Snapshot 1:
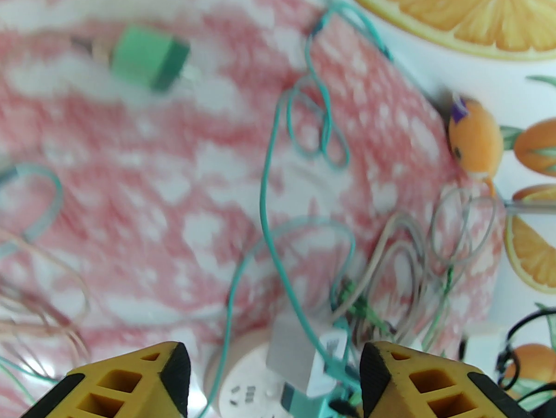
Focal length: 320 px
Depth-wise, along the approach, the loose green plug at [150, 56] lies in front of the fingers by 12.3 centimeters.
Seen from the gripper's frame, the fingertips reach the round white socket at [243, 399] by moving 1.6 centimeters left, 15.1 centimeters down and 5.7 centimeters forward.
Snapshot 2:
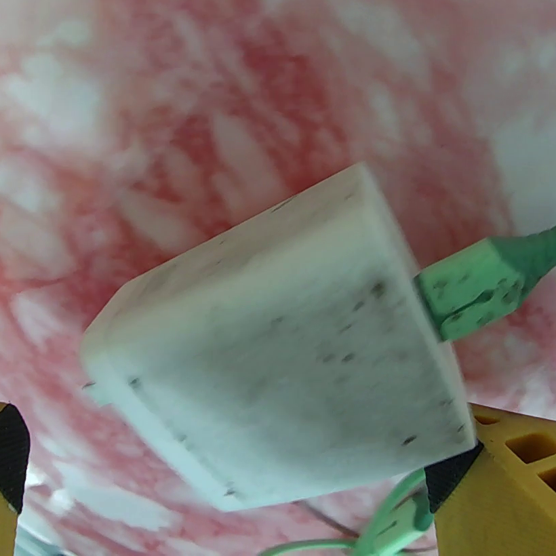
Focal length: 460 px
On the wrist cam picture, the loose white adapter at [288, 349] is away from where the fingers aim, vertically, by 3.7 centimeters up.
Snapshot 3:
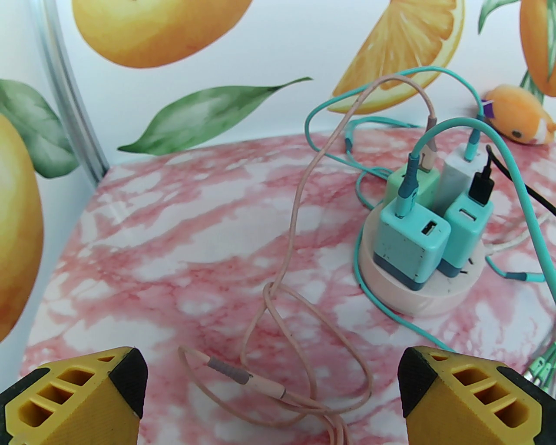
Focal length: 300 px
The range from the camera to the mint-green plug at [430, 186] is 17.1 centimeters.
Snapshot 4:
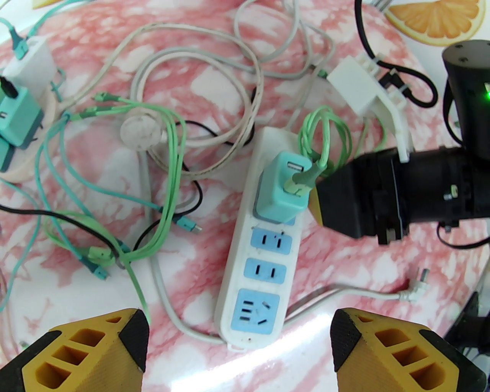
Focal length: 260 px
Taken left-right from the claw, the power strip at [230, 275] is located 0.3 centimeters right.
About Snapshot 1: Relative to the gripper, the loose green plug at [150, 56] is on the left.
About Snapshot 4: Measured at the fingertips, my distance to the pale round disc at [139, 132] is 15.9 centimeters.
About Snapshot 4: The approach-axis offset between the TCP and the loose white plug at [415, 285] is 9.7 centimeters.
